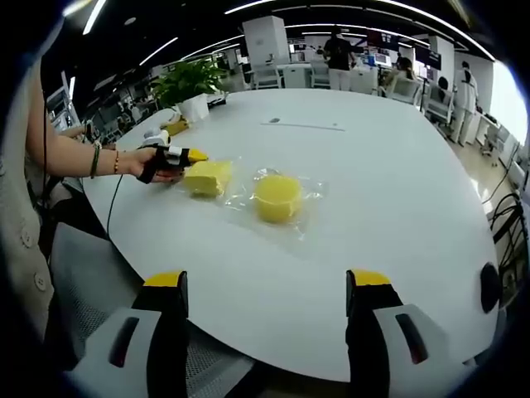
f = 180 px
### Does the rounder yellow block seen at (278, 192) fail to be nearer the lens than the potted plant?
no

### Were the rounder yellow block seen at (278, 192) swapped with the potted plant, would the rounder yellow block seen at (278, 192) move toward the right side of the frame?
no

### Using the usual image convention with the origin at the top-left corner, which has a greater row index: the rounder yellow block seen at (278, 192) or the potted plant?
the rounder yellow block

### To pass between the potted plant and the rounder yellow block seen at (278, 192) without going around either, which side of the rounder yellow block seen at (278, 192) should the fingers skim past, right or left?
left

